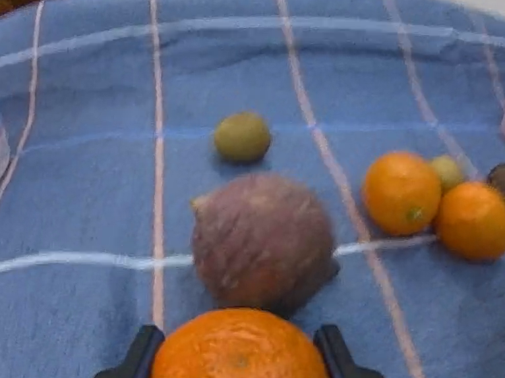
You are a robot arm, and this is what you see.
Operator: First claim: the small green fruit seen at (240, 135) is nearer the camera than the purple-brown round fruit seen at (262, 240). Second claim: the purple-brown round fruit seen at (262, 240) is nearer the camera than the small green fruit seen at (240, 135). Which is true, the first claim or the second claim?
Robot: the second claim
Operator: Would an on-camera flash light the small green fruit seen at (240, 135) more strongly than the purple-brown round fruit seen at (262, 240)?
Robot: no
